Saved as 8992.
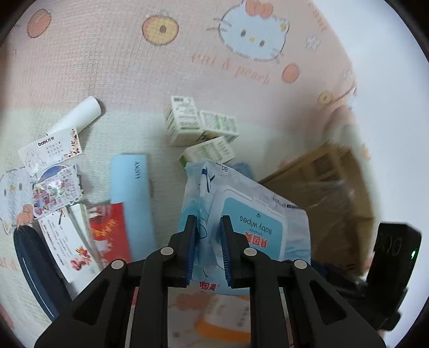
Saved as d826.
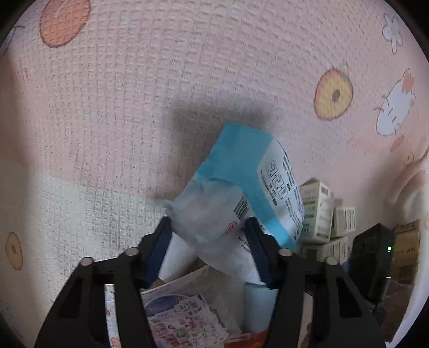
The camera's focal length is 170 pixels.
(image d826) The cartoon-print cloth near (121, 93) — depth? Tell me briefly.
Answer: The depth is 118 mm.
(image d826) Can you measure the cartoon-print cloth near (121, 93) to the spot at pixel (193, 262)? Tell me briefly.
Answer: Close to 197 mm.
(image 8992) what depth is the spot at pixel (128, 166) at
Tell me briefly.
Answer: It's 220 mm away.
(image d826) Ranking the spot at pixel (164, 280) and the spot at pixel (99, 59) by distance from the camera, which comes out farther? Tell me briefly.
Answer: I think the spot at pixel (164, 280).
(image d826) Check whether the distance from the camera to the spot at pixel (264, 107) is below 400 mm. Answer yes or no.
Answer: Yes
